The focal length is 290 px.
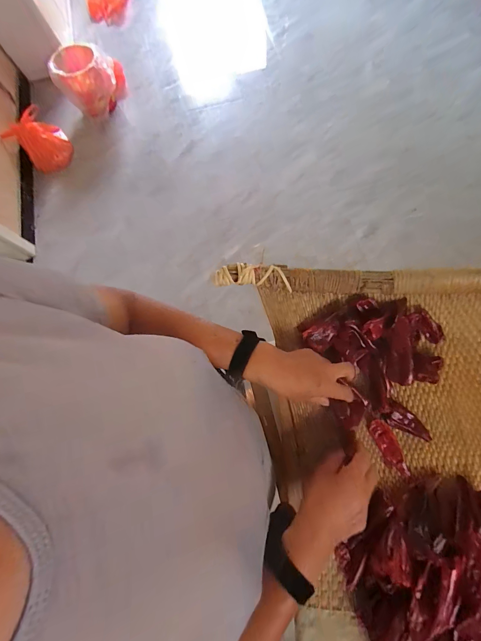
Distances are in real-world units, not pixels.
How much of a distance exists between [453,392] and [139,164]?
1.76m

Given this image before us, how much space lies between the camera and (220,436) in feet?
0.88

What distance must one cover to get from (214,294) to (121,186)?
845 millimetres

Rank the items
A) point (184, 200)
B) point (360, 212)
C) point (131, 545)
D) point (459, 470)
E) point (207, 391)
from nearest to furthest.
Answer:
point (131, 545)
point (207, 391)
point (459, 470)
point (360, 212)
point (184, 200)

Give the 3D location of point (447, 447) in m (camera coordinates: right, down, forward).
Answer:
(0.341, 0.202, 0.439)

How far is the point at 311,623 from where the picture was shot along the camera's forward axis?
39.4cm

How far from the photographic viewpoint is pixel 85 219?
1.59m

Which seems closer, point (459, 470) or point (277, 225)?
point (459, 470)

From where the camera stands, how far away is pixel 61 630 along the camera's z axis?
0.14 meters

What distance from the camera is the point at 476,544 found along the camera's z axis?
0.35 m

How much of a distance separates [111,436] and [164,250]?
58.67 inches

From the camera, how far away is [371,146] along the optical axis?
4.729ft

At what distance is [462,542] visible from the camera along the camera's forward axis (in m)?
0.37

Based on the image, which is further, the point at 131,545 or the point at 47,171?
the point at 47,171

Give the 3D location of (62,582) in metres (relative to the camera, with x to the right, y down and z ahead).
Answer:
(-0.077, 0.115, 0.147)

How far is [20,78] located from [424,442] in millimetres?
2379

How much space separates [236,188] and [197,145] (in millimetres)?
321

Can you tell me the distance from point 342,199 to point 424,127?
72.8 cm

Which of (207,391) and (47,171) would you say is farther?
(47,171)

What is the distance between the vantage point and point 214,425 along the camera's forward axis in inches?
10.52

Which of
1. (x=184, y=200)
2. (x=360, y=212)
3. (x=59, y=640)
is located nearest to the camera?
(x=59, y=640)

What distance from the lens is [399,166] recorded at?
1383 millimetres

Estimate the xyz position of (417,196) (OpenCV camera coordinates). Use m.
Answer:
(0.922, -0.655, 1.325)
